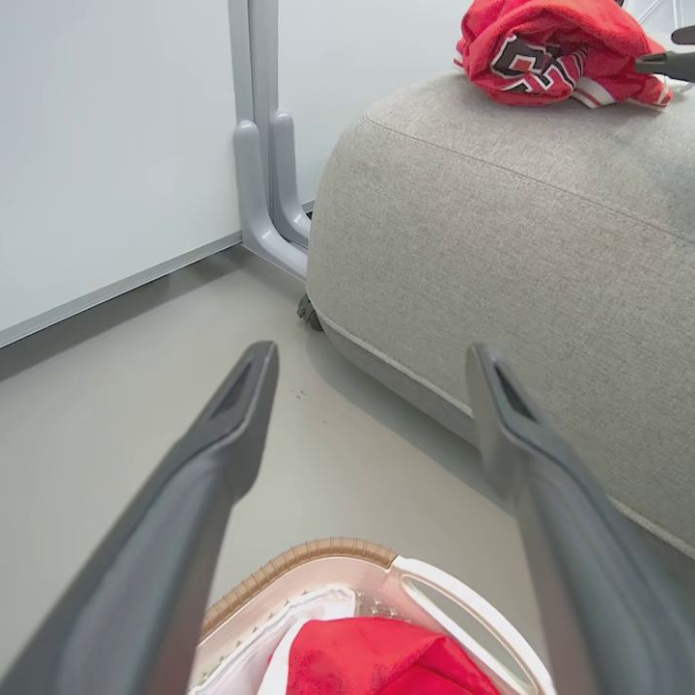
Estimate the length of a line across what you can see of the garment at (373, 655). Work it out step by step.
Actual size ≈ 13.7 cm
Edge pixels: (273, 655), (467, 655)
Apparent size = 467 - 273 = 194 px
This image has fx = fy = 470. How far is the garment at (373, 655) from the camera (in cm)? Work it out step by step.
Depth = focal length × actual size / apparent size = 470 × 13.7 / 194 = 33.2 cm
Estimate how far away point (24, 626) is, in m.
0.402
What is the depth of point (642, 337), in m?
0.336
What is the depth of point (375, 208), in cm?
44.2
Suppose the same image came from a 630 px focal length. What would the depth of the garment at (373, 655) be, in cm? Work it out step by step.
Depth = focal length × actual size / apparent size = 630 × 13.7 / 194 = 44.5 cm
